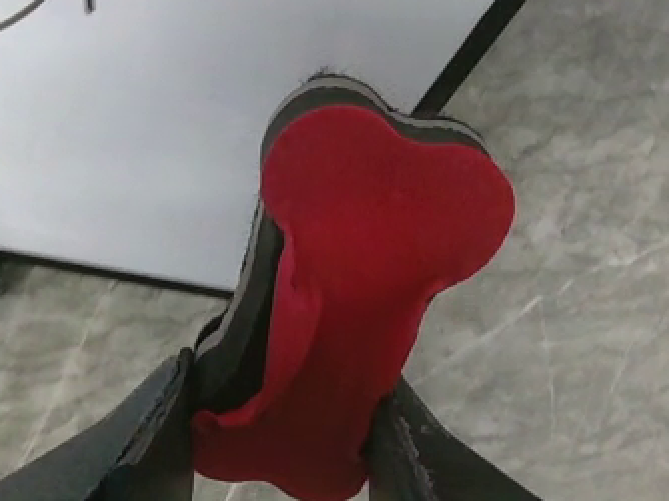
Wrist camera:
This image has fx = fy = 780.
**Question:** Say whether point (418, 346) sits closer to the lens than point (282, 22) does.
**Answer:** No

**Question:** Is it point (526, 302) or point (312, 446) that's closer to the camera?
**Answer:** Point (312, 446)

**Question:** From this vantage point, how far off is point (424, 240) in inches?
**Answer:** Approximately 4.5 inches

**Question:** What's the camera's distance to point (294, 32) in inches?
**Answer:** Approximately 6.6 inches

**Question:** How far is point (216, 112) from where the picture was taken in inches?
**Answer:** Approximately 7.2 inches

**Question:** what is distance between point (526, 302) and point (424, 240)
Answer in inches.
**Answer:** Approximately 8.5 inches

